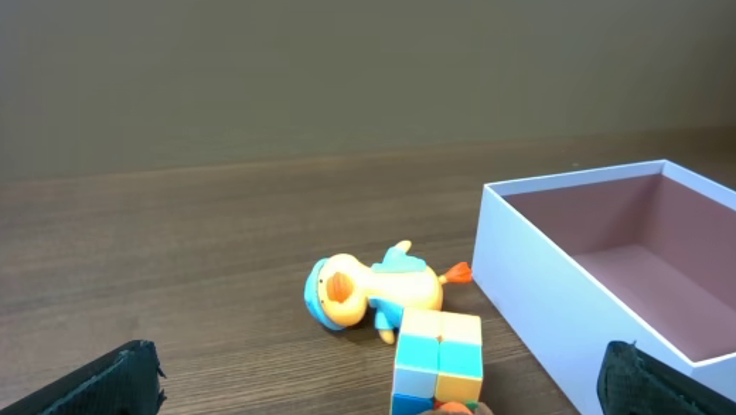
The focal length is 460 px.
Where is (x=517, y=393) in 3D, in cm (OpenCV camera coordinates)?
(9.8, 12.1, 29.8)

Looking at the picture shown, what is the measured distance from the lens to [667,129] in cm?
74.7

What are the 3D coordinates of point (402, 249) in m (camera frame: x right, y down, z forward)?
(0.027, 0.032, 0.354)

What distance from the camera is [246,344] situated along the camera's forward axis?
1.101ft

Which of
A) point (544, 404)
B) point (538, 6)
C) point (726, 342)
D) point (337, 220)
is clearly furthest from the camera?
point (538, 6)

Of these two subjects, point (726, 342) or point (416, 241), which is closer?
point (726, 342)

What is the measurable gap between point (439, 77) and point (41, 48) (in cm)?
46.6

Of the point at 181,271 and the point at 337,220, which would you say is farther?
the point at 337,220

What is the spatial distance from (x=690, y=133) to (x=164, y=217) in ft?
2.614

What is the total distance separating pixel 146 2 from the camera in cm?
50.2

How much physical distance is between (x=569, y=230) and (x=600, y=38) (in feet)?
1.261

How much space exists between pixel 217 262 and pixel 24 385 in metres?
0.160

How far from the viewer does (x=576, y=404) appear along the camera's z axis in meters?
0.284

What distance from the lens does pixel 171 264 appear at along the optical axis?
41.9 cm

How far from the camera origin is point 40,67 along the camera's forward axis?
20.14 inches

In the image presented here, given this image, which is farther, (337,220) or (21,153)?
(21,153)

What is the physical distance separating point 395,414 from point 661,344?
0.149 metres

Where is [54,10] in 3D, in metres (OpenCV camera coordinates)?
(-0.331, -0.208, 0.487)

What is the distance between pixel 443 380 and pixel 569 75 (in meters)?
0.561

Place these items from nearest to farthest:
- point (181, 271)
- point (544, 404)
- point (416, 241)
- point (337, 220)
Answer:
point (544, 404) < point (181, 271) < point (416, 241) < point (337, 220)

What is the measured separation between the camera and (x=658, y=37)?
66.2cm

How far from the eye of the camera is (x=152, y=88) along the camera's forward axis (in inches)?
21.55

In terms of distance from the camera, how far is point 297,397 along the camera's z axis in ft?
0.973
